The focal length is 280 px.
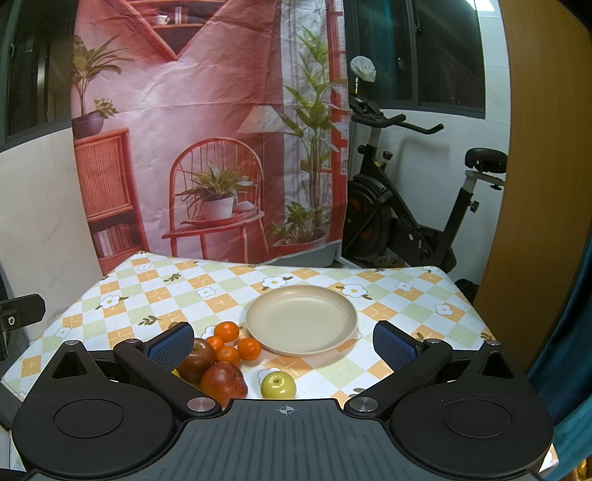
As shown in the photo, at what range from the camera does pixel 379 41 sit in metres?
1.465

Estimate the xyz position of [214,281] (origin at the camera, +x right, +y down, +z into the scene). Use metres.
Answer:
(-0.165, 0.052, 0.642)

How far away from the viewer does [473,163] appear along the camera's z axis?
0.857m

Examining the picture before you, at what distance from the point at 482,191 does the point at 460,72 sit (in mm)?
698

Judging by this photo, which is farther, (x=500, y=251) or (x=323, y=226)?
(x=323, y=226)

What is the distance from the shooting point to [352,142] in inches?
56.35

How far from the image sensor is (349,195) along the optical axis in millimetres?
1530

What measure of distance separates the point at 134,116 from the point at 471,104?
1.604m

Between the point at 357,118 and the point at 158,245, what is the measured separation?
1.040 meters

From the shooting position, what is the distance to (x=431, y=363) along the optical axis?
71 mm

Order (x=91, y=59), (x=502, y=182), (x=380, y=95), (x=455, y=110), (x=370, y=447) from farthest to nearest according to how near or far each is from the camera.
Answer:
(x=380, y=95), (x=455, y=110), (x=502, y=182), (x=91, y=59), (x=370, y=447)

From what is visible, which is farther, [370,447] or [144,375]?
[144,375]

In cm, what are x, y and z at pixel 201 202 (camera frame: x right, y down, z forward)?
(-32.9, -22.7, 105.5)

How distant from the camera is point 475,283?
126.5 centimetres

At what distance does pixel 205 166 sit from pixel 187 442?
1083mm

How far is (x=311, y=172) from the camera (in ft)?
4.249

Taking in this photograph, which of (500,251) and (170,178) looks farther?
(170,178)

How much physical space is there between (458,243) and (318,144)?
938 mm

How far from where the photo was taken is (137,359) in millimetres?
75

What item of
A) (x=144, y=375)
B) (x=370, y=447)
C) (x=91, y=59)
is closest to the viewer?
(x=370, y=447)

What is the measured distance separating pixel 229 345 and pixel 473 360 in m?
0.427

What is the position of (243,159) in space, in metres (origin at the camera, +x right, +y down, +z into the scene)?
(-0.167, -0.411, 1.082)

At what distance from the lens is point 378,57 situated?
1.519m
